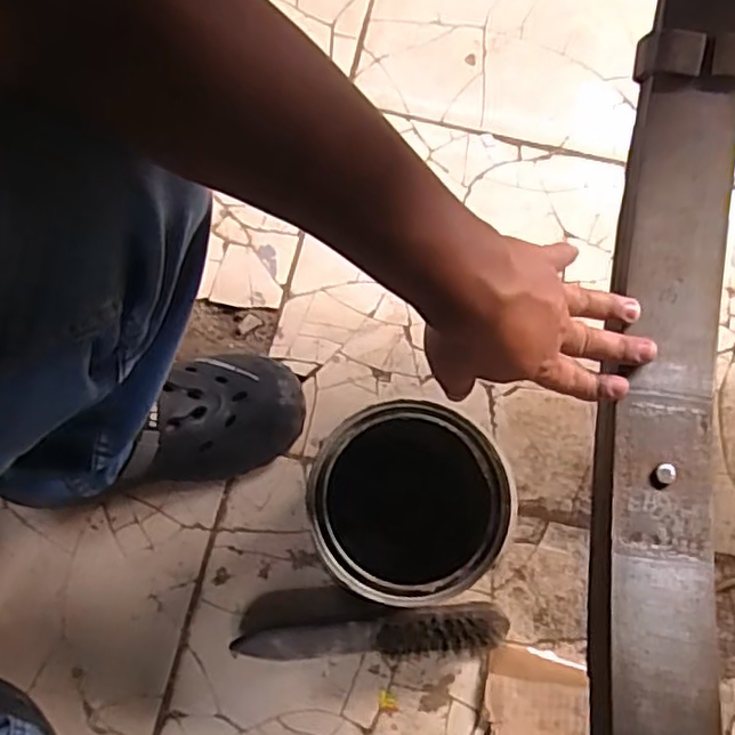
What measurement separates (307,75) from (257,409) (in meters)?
0.399

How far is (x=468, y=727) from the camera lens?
2.077 feet

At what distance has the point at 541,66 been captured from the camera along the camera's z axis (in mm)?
850

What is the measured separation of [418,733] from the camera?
0.631 m

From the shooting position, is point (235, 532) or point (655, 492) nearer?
point (655, 492)

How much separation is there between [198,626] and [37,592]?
14.6 centimetres

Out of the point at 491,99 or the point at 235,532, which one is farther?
the point at 491,99

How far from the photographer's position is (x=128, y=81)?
0.870 feet

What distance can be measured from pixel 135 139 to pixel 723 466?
2.096ft

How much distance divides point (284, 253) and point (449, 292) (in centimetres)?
44.8

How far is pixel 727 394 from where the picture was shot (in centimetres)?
73.0

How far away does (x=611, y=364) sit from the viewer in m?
0.456

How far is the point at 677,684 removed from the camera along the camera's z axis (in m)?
0.409

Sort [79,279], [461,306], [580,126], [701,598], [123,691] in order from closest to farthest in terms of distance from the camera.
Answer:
[79,279] → [461,306] → [701,598] → [123,691] → [580,126]

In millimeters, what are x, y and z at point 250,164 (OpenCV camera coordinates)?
(-47, -81, 291)

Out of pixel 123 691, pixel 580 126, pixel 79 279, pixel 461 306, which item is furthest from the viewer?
pixel 580 126

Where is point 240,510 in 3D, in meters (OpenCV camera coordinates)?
(-0.118, 0.133, 0.673)

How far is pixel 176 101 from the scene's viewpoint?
0.271m

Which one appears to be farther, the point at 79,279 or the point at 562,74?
the point at 562,74

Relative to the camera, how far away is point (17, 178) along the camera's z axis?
11.01 inches

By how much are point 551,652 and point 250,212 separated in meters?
0.518

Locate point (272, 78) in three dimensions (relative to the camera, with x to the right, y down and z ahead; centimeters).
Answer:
(-3.7, -11.1, 27.7)

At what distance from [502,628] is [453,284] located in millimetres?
392
